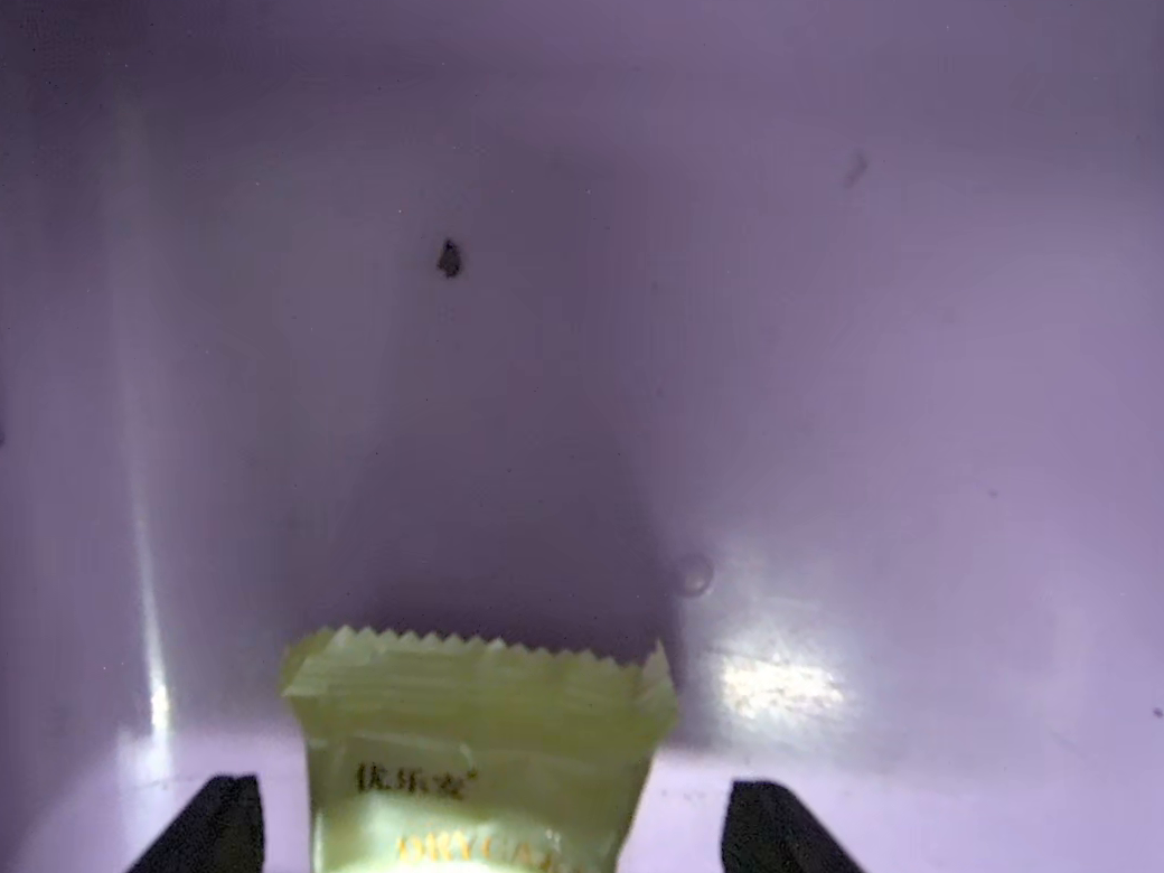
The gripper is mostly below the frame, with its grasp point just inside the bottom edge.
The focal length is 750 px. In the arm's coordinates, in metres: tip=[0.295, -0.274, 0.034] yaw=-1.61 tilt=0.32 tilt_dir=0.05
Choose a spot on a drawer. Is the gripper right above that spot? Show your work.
Drawer: pixel (944, 330)
Going straight down, the gripper lands at: (498, 813)
Offset right in the image ≈ 0.062 m
Offset up in the image ≈ 0.058 m
Image right, in the arm's axes = (cos(yaw), sin(yaw)) = (cos(-1.61), sin(-1.61)) = (-0.039, -0.999)
Image up, in the arm's axes = (-sin(yaw), cos(yaw)) = (0.999, -0.039)
Move = offset right × image right + offset up × image up = 0.062 × (-0.039, -0.999) + 0.058 × (0.999, -0.039) = (0.056, -0.064) m
Goal = tip + move = (0.295, -0.274) + (0.056, -0.064) = (0.351, -0.338) m
Distance to move = √(0.056² + (-0.064)²) = 0.085 m
Lined up (within 0.02 m)? 0.085 ≥ 0.02, so no
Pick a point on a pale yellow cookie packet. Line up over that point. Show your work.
Pale yellow cookie packet: pixel (469, 866)
Going straight down, the gripper lands at: (498, 813)
Offset right in the image ≈ -0.004 m
Offset up in the image ≈ -0.006 m
Image right, in the arm's axes = (cos(yaw), sin(yaw)) = (cos(-1.61), sin(-1.61)) = (-0.039, -0.999)
Image up, in the arm's axes = (-sin(yaw), cos(yaw)) = (0.999, -0.039)
Move = offset right × image right + offset up × image up = -0.004 × (-0.039, -0.999) + (-0.006) × (0.999, -0.039) = (-0.006, 0.004) m
Goal = tip + move = (0.295, -0.274) + (-0.006, 0.004) = (0.289, -0.270) m
Distance to move = √((-0.006)² + 0.004²) = 0.007 m
Already lined up (within 0.02 m)? 0.007 < 0.02, so yes
